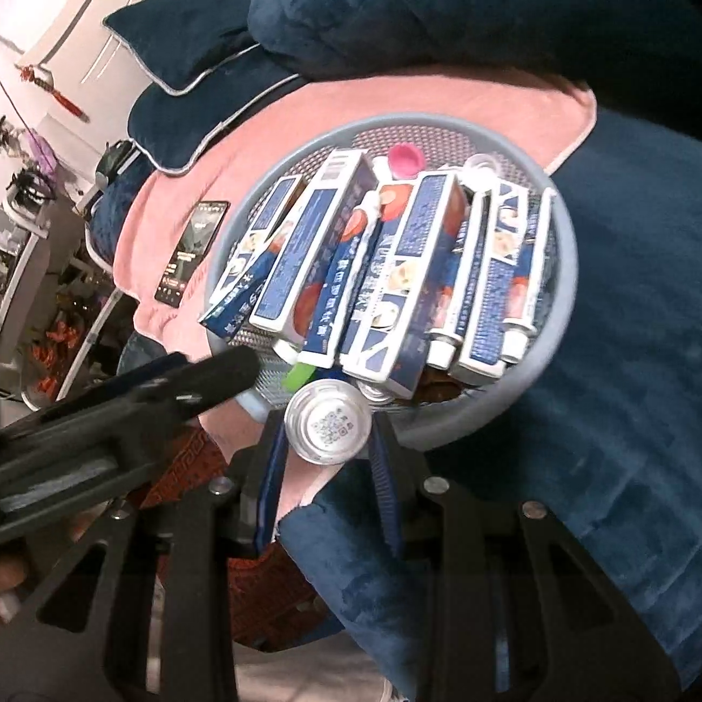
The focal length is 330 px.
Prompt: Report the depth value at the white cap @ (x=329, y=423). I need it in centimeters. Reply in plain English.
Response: Judging by eye, the white cap @ (x=329, y=423) is 11.5 cm from the camera.

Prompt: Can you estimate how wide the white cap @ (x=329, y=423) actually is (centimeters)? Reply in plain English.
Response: Edge to edge, the white cap @ (x=329, y=423) spans 3.2 cm.

